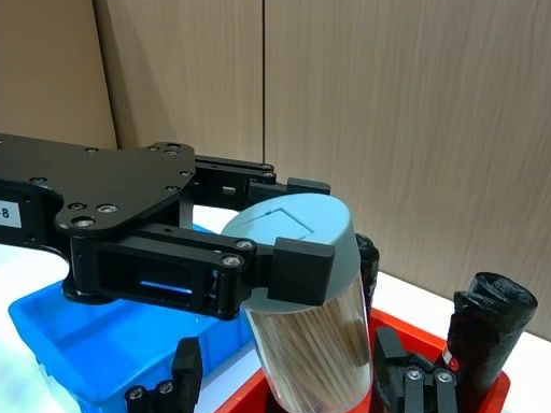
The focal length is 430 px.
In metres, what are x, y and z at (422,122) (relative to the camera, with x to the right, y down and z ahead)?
(0.174, -0.100, 0.502)

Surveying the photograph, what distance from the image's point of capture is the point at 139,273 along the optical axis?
122mm

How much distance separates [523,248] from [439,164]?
0.135 metres

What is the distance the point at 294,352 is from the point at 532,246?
42.9 centimetres

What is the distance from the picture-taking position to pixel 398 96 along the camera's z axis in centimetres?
50.9

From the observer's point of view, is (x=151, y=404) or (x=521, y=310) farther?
(x=521, y=310)

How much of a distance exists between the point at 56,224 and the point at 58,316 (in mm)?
414

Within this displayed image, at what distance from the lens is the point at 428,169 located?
51.8cm

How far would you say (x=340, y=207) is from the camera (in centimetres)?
15.8

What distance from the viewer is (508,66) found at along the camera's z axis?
426mm

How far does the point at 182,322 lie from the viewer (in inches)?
20.20

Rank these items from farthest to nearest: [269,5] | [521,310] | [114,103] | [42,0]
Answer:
[114,103] > [42,0] > [269,5] > [521,310]

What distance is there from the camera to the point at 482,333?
31.7cm

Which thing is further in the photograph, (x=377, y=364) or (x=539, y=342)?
(x=539, y=342)

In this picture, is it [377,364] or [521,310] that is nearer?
[377,364]

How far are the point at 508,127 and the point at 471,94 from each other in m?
0.052

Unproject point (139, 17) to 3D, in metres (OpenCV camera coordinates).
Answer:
(-0.239, -0.332, 0.746)

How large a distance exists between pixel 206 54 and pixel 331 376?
24.43 inches

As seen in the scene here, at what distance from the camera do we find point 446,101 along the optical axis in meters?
0.477

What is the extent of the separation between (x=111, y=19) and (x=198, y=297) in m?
0.825

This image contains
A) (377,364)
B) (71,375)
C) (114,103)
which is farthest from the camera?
(114,103)

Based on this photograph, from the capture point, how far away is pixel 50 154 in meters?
0.160

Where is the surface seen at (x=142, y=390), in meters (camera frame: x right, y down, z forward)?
(-0.043, 0.060, 0.137)
